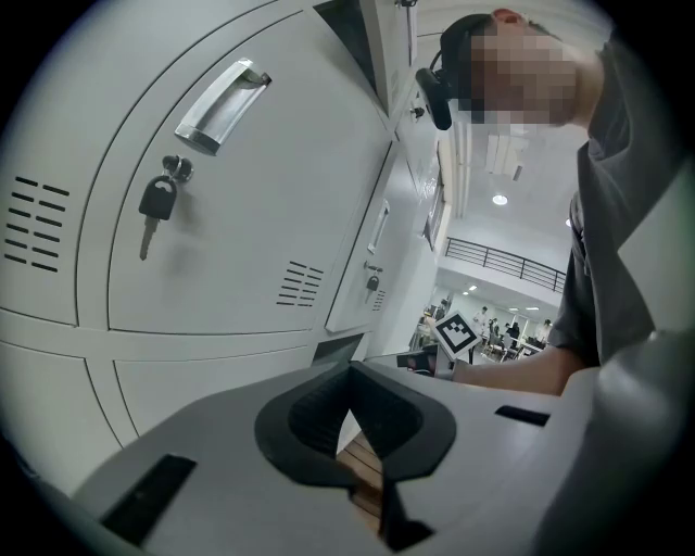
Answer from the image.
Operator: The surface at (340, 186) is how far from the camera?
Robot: 22.9 cm.
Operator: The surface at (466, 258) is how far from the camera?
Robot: 521.8 cm.
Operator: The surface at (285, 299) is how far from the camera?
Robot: 21.4 cm.
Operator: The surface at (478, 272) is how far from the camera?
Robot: 486.0 cm.
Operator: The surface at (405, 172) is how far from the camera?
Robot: 36.7 cm.
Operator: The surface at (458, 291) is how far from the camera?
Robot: 494.9 cm.
